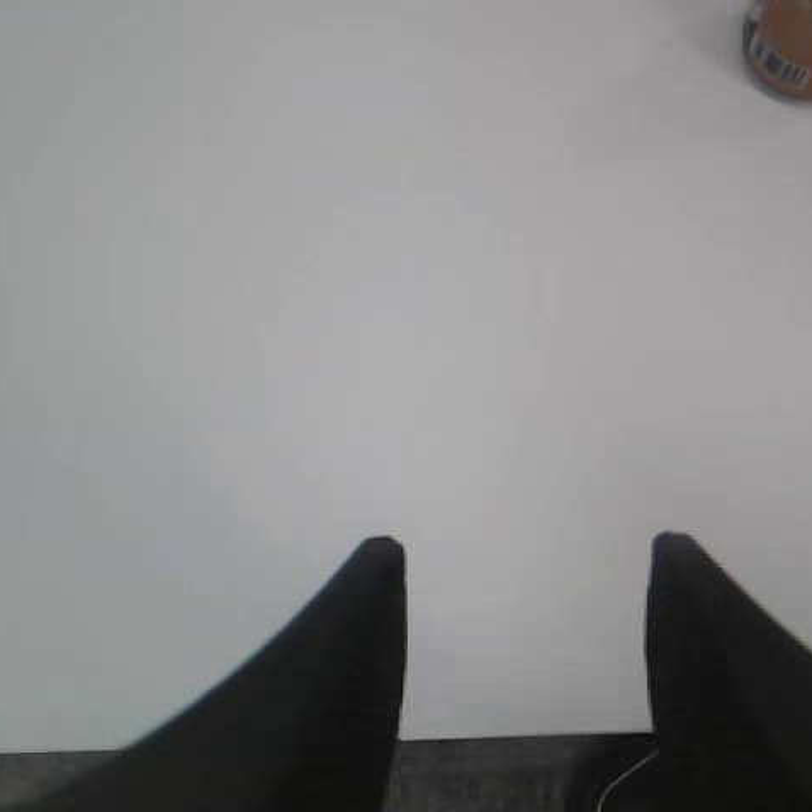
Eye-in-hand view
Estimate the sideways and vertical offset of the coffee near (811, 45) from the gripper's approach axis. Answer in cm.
Move the gripper 11.2 centimetres to the right and 7.6 centimetres up.
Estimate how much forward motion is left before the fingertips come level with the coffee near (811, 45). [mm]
Roughly 249 millimetres ahead of the tips.
